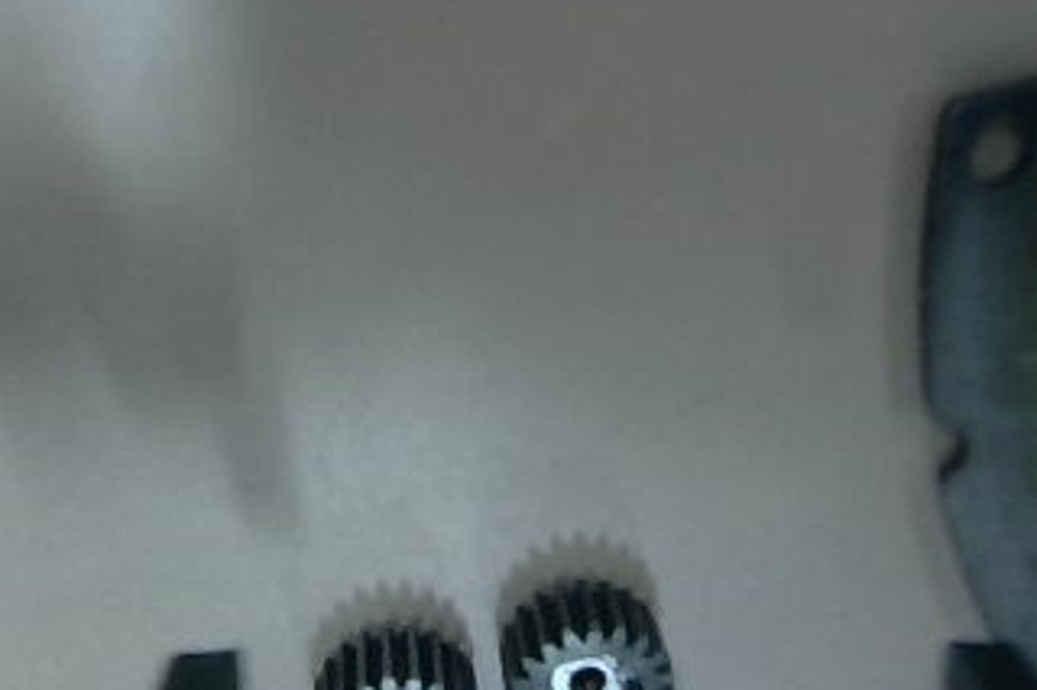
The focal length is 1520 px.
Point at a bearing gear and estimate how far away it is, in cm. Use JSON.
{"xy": [581, 649], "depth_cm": 20.2}
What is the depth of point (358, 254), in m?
0.189
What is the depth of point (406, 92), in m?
0.183
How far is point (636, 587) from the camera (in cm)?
20.9
